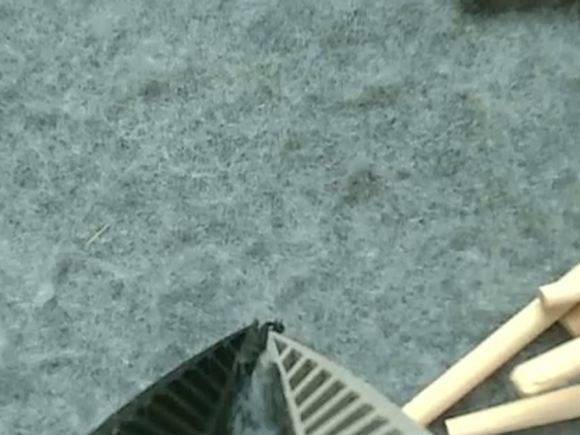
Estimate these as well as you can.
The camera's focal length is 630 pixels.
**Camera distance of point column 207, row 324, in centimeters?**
Roughly 13.2 centimeters.

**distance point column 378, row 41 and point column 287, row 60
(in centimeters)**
Roughly 2.0 centimeters.

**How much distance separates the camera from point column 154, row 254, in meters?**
Roughly 0.135 meters.

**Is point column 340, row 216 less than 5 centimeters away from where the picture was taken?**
No.

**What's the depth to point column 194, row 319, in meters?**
Roughly 0.132 meters.

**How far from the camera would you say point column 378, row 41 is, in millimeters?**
Roughly 135 millimeters.

